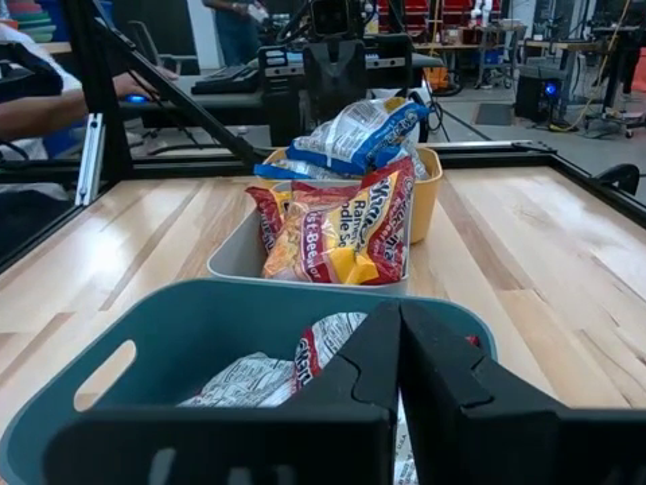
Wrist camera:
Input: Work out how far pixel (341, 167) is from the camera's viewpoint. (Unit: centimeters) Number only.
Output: 43.3
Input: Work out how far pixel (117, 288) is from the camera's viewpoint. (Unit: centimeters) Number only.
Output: 45.7
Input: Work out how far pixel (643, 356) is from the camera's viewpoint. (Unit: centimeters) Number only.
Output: 31.9
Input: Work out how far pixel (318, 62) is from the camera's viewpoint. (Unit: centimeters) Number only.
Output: 49.2
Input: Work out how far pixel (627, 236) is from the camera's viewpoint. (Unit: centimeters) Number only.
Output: 50.1
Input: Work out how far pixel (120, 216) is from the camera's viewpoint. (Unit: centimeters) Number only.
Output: 63.9
